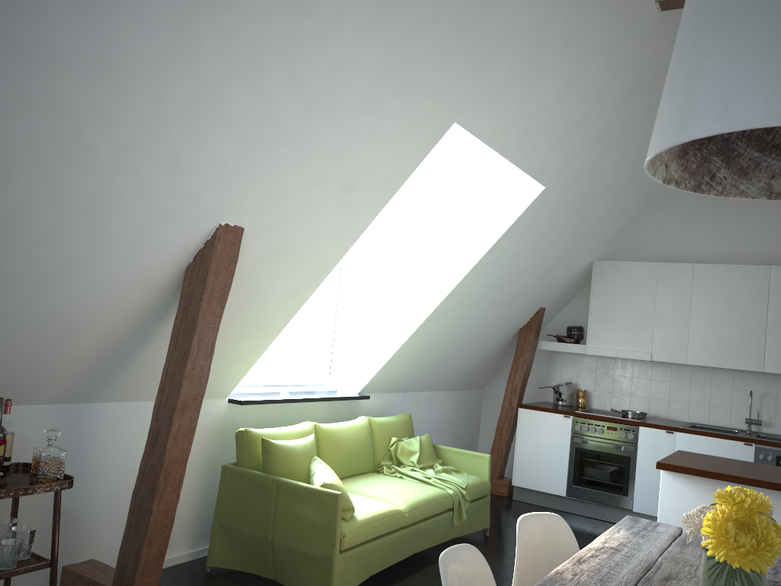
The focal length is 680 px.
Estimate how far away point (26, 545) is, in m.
2.671
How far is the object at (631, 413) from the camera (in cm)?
633.0
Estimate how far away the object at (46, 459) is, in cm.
272.8
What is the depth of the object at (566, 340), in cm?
680.8
